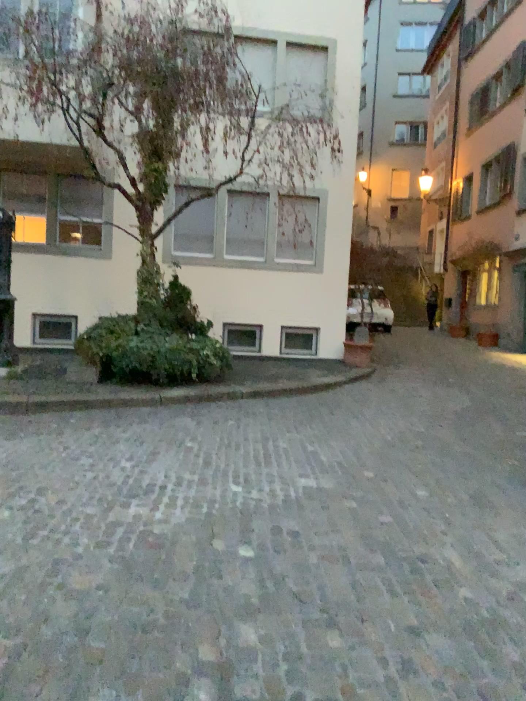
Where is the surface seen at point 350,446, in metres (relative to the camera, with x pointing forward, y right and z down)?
(4.86, 0.74, 0.87)

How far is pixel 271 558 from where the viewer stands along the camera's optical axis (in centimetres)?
287

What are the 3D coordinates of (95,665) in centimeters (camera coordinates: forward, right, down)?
(199, -57, 110)

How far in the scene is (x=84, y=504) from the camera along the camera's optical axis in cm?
344

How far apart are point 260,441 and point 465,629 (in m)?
2.75

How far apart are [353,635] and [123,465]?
7.56 ft

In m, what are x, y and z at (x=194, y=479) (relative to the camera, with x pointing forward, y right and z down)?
(3.96, -0.46, 0.93)

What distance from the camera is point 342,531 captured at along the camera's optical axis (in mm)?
3285

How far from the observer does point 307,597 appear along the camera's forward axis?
2525 mm

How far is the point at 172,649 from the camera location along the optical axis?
6.87 ft

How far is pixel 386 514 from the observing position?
3576 millimetres

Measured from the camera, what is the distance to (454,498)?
155 inches

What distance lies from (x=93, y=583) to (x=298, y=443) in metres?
2.59

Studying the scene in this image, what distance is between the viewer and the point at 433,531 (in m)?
3.36

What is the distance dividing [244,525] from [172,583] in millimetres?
759

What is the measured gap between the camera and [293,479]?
13.4ft
